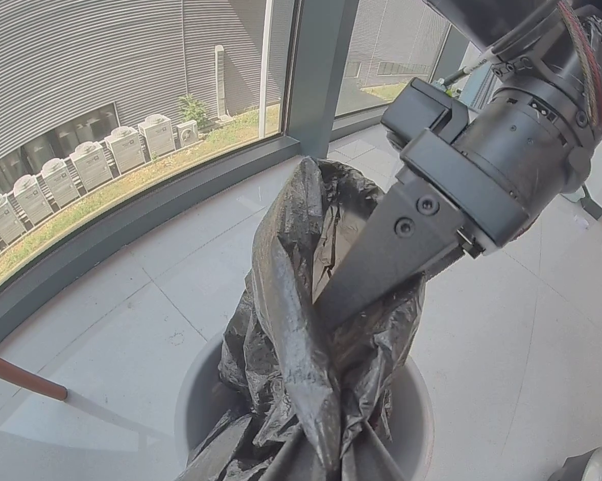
Question: I want to know how far point (84,336) is from the camera. Reply in plain English.
Answer: The depth of point (84,336) is 0.430 m.

Question: Quick one: depth of point (454,336)? Reply in plain English.
Answer: In camera coordinates, point (454,336) has a depth of 0.510 m.

Question: point (523,312) vs point (537,228), which is further away
Reply in plain English.
Answer: Comparing how far point (523,312) and point (537,228) are from the camera, the farther is point (537,228).

Question: What is the distance between the camera and point (323,70)? Reply in plain English.
Answer: Measured from the camera, point (323,70) is 0.728 m away.

Question: How far is point (323,70) from point (523,312)? Reply in plain English.
Answer: distance from point (323,70) to point (523,312) is roughly 0.906 m

Question: What's the depth of point (282,167) in this frame? Reply in plain English.
Answer: The depth at point (282,167) is 0.893 m.

Question: What's the z-distance of point (468,401) from the camera? Reply in plain English.
Answer: The image puts point (468,401) at a depth of 0.408 m.

Question: Please give distance of point (468,401) from point (84,336). Reply in plain English.
Answer: Between point (468,401) and point (84,336), the distance is 0.788 m.

